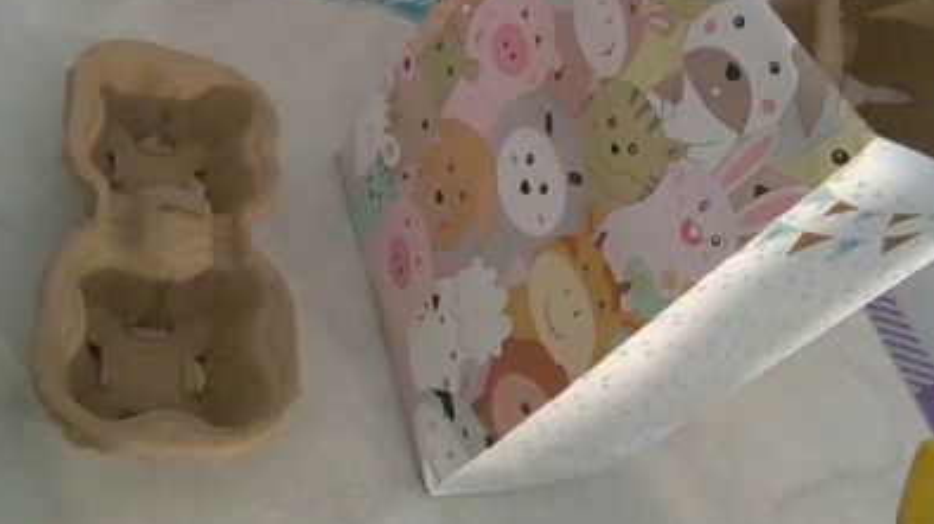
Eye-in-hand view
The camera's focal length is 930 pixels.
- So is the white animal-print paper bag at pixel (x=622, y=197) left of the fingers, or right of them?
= right
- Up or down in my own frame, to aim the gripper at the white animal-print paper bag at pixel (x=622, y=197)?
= down
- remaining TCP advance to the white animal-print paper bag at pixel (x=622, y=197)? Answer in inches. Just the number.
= 9.5
